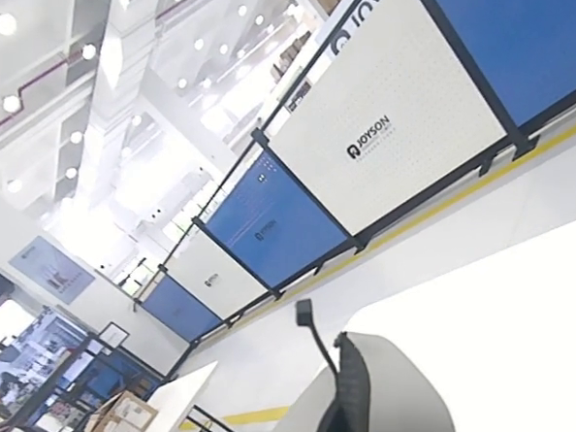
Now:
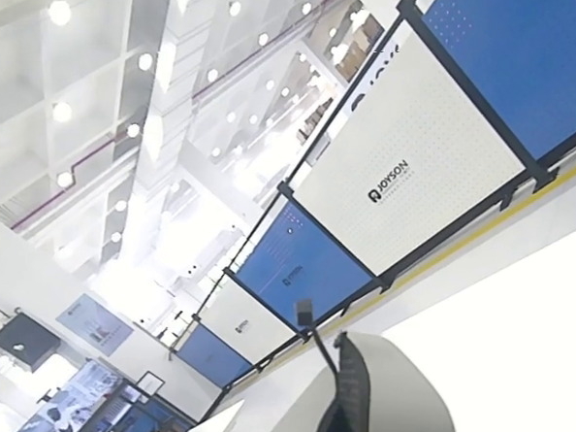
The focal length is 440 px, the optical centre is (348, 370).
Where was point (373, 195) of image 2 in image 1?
[352, 151]
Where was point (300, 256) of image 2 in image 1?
[273, 209]
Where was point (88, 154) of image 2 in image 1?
[38, 76]
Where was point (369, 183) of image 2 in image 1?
[349, 137]
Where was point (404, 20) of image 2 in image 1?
out of view
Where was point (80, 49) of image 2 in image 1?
out of view
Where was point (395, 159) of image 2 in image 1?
[376, 113]
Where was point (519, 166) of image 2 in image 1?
[500, 131]
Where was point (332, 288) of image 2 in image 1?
[305, 245]
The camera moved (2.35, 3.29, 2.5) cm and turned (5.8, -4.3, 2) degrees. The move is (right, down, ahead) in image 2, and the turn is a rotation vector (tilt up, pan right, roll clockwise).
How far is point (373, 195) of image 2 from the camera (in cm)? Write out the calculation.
Same point in image 1: (352, 151)
Lens distortion: small
Without the rotation = (352, 151) rotated by (-5.8, 4.3, -2) degrees = (378, 203)
Parallax in y = 203 - 195 = 8 px, too small to triangulate
Depth: about 263.4 cm
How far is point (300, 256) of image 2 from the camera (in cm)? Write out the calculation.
Same point in image 1: (273, 209)
Lens distortion: small
Without the rotation = (273, 209) rotated by (-5.8, 4.3, -2) degrees = (304, 261)
Parallax in y = 261 - 256 = 5 px, too small to triangulate
Depth: about 320.4 cm
